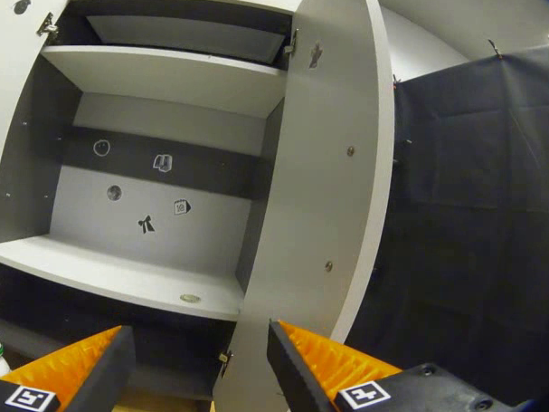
Tell me whether the spot at pixel (310, 345) is closer to the camera than the spot at pixel (69, 319). (yes/no) -> Yes
Which one is more distant from the lens: the spot at pixel (232, 323) or the spot at pixel (420, 230)? Tell me briefly. -> The spot at pixel (420, 230) is more distant.
Is the spot at pixel (242, 396) more in the foreground than the spot at pixel (44, 72)? (yes/no) -> Yes
Give the depth of the spot at pixel (29, 35) relative to the camera. No need to be exact. Tell me briefly. -> It's about 10 inches away.
Next, the distance between the spot at pixel (242, 396) and the spot at pixel (310, 345). No need to be exact. Tell me briefly. -> Around 11 inches, point to point.
